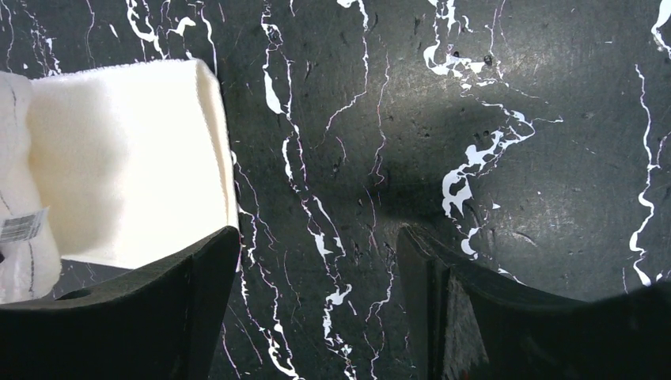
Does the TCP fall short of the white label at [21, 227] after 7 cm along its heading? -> No.
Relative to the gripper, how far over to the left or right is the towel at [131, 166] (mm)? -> Left 137 mm.
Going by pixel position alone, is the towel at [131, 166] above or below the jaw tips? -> Above.
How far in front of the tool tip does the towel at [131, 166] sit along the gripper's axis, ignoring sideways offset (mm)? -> ~92 mm.
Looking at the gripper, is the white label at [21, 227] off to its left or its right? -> Left.
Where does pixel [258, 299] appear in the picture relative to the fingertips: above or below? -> Below.
